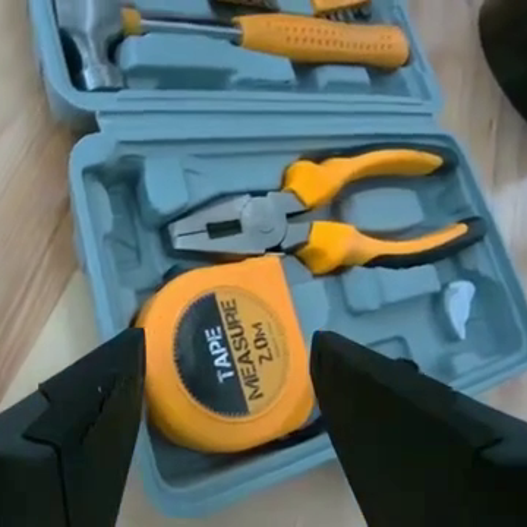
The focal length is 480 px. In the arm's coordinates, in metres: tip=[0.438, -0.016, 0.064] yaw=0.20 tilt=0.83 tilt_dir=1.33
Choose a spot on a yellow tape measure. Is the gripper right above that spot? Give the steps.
Yellow tape measure: at (227, 365)
Spot straight below the gripper: (174, 375)
Gap right in the picture ≈ 0.017 m
Gap up in the picture ≈ 0.005 m
Picture right, in the arm's axes = (cos(yaw), sin(yaw)) = (cos(0.20), sin(0.20)) = (0.980, 0.199)
Picture up, in the arm's axes = (-sin(yaw), cos(yaw)) = (-0.199, 0.980)
Move = gap right × picture right + gap up × picture up = 0.017 × (0.980, 0.199) + 0.005 × (-0.199, 0.980) = (0.016, 0.008) m
New position = tip + move = (0.438, -0.016) + (0.016, 0.008) = (0.454, -0.008) m
Length of the move = √(0.016² + 0.008²) = 0.018 m
Lined up (within 0.02 m)? 0.018 < 0.02, so yes
